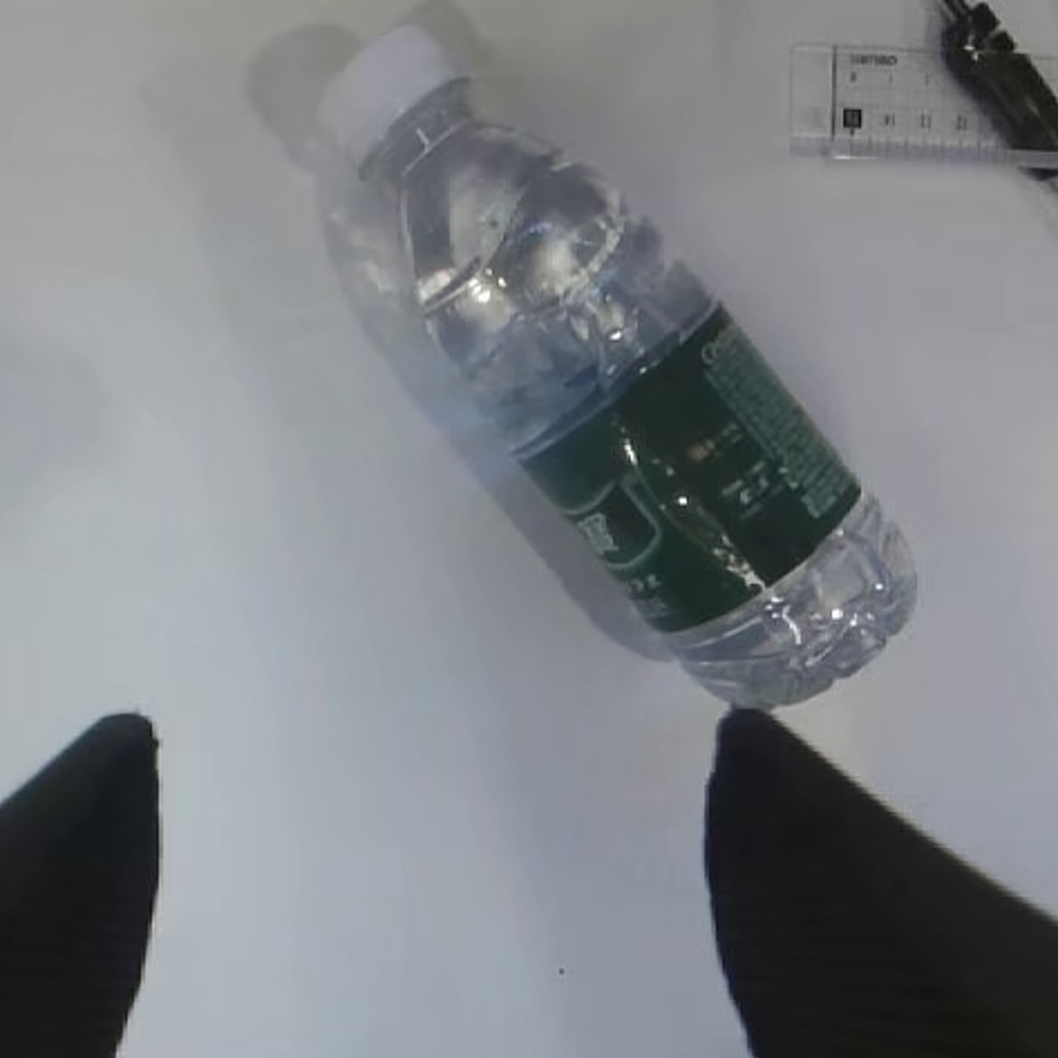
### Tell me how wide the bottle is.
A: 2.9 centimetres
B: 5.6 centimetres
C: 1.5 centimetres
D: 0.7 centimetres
B: 5.6 centimetres

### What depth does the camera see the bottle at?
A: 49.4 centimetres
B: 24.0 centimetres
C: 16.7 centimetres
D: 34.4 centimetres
B: 24.0 centimetres

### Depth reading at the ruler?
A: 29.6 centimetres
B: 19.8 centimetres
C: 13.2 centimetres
A: 29.6 centimetres

